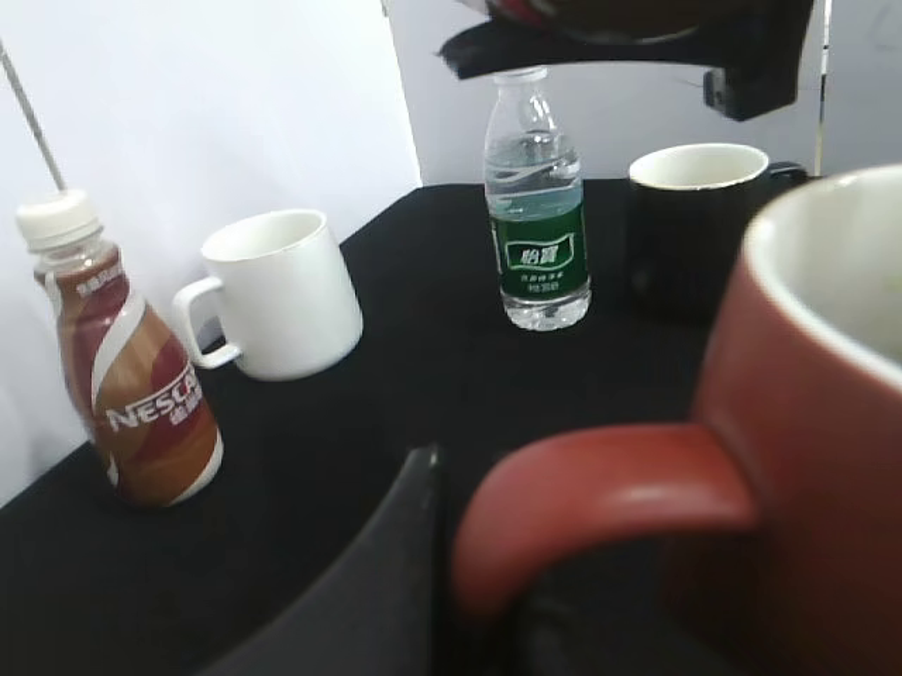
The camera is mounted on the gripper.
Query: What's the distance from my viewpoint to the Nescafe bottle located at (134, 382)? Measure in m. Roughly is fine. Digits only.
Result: 0.34
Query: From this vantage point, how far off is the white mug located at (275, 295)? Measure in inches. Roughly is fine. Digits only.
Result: 17
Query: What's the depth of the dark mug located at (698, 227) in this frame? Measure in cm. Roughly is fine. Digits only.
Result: 42
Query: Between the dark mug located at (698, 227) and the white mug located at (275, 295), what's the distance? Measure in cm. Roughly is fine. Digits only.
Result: 26
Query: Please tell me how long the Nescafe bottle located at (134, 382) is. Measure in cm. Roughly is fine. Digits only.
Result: 16
